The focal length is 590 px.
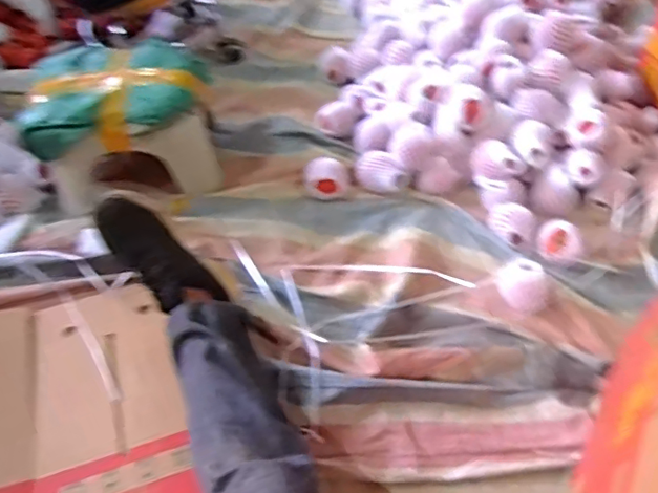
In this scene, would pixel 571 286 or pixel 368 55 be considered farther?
pixel 368 55

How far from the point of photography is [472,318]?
37.82 inches

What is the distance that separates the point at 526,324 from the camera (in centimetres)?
94.9

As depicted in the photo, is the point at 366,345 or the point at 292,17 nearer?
the point at 366,345

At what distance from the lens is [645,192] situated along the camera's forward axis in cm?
105.1

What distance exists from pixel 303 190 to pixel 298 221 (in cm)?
7.3

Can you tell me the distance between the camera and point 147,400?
3.263 feet

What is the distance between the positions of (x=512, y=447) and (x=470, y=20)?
32.96 inches

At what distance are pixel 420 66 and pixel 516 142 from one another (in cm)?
27.1

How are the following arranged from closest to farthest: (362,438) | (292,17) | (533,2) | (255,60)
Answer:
(362,438) → (533,2) → (255,60) → (292,17)

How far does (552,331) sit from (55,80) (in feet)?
3.058

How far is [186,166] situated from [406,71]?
19.03 inches

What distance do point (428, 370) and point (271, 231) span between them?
0.369m

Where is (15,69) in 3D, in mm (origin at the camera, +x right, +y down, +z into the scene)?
(-684, -386, 1332)

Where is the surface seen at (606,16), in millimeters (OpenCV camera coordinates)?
(705, -586, 1474)

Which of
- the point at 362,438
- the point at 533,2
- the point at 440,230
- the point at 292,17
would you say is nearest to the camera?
the point at 362,438

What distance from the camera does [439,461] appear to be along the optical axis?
2.639 feet

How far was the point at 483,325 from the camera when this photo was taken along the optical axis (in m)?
0.954

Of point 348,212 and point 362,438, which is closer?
point 362,438

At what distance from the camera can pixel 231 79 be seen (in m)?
1.374

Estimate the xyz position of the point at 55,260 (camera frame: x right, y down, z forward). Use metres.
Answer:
(-0.428, 0.022, 0.951)

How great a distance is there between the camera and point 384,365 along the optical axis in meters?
0.909

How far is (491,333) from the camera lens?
0.947 metres
